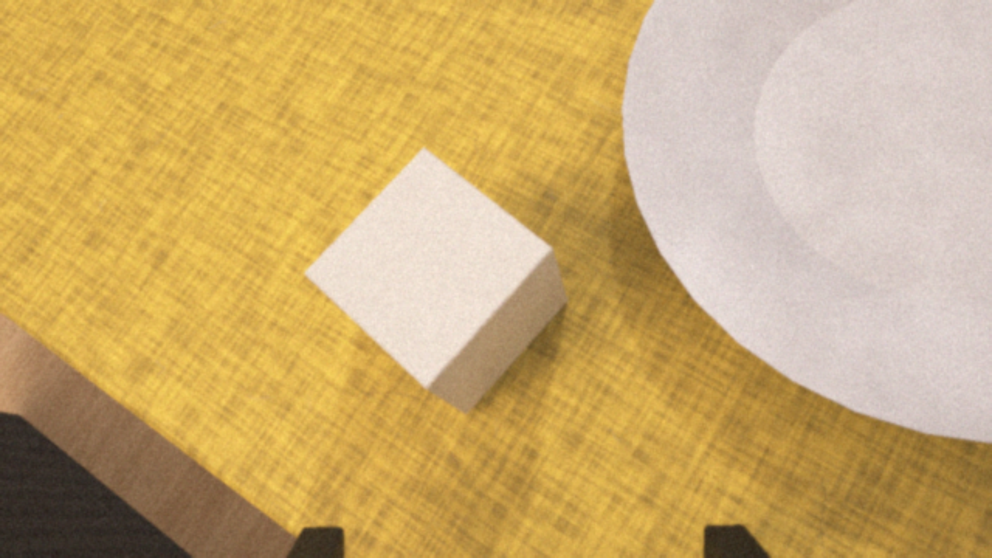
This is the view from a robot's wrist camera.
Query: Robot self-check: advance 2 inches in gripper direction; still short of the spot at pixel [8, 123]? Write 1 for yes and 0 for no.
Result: 1
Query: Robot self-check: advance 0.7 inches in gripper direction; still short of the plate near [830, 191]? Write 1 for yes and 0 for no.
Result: 1
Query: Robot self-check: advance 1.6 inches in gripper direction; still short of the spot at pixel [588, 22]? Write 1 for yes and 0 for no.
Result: 1
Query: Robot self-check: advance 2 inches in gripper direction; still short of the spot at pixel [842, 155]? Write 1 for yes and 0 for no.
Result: 0
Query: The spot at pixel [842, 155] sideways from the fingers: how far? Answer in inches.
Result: Best guess: 3.5 inches right.
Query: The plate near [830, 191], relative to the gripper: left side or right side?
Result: Easy: right.
